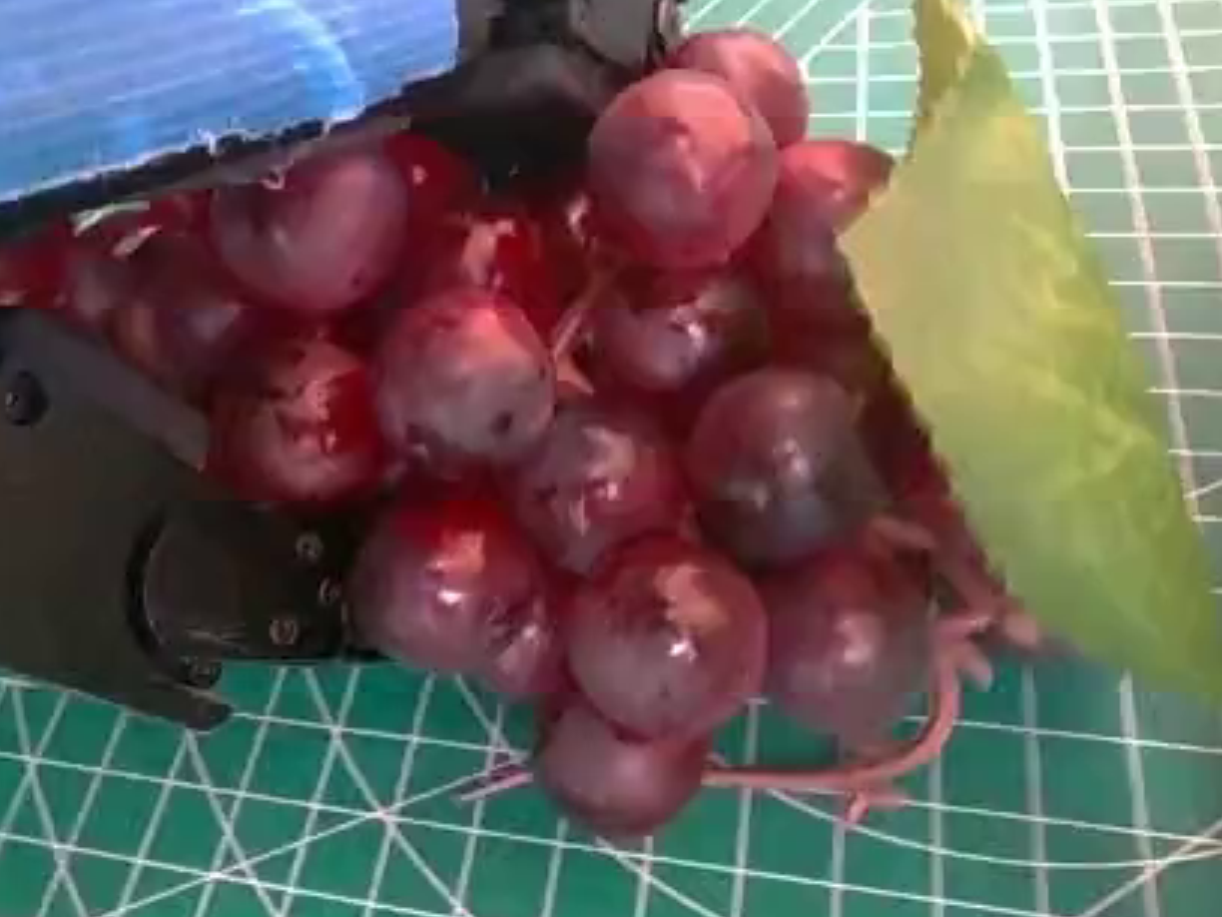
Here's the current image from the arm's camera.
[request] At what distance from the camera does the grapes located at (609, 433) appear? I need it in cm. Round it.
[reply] 11 centimeters.
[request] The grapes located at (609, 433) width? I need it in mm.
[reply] 15 millimeters.
